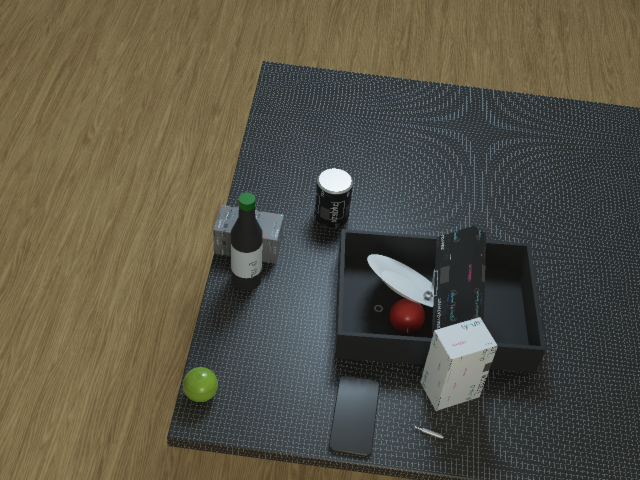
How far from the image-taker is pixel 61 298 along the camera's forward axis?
9.514ft

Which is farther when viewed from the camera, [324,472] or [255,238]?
[324,472]

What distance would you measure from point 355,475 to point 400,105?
1034mm

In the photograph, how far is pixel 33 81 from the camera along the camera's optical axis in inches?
141.12

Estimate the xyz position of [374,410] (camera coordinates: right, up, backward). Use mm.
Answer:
(97, -305, -1654)

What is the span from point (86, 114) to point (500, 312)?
2150 millimetres

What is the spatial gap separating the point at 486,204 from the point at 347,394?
59.5cm

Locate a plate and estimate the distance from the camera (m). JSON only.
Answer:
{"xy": [402, 279], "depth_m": 1.819}

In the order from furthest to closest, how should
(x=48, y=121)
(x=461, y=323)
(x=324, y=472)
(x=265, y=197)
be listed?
(x=48, y=121) > (x=324, y=472) > (x=265, y=197) > (x=461, y=323)

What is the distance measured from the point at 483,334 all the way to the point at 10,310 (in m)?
1.771

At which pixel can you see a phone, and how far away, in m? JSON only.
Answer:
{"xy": [354, 416], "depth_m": 1.643}

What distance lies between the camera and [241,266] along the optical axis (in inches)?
69.74

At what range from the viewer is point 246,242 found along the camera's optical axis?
1.721 meters

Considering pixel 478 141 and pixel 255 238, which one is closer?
pixel 255 238

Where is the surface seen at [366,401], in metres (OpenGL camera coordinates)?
(0.084, -0.291, -1.666)

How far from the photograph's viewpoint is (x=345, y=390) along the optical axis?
66.07 inches

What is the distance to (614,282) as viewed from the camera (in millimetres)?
1903

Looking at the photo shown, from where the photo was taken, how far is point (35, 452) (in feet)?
8.350

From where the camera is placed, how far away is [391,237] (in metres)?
1.852
